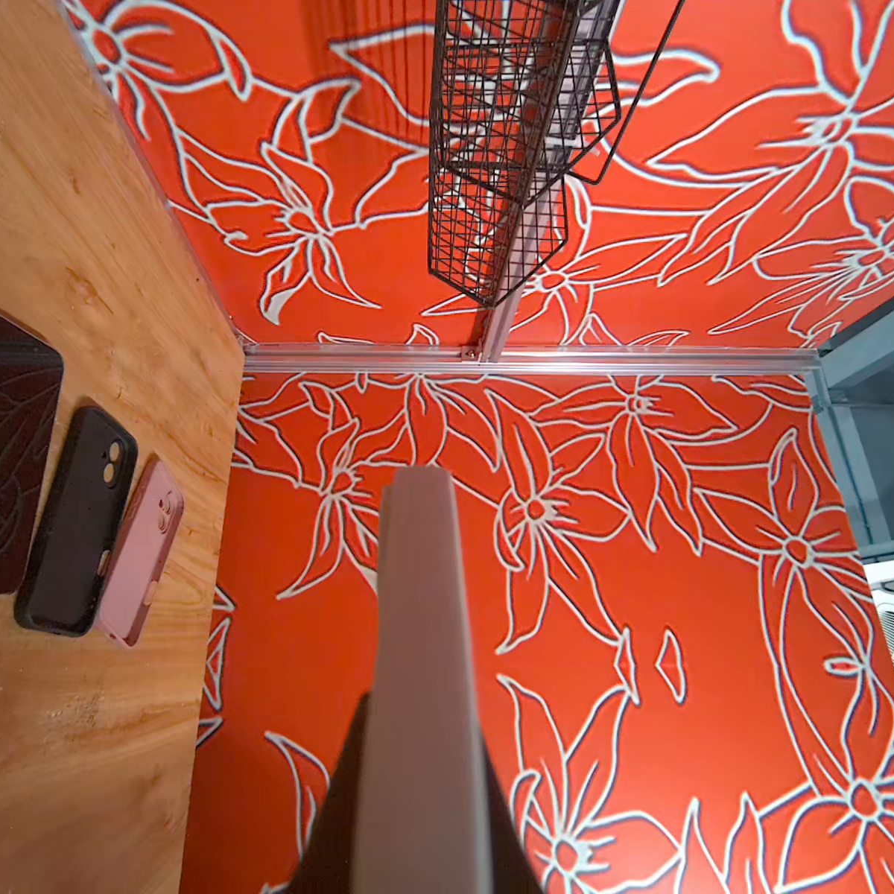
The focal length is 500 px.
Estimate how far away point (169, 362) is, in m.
0.519
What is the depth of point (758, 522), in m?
0.760
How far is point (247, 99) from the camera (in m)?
0.455
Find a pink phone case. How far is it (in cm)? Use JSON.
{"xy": [154, 513], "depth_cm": 48.2}
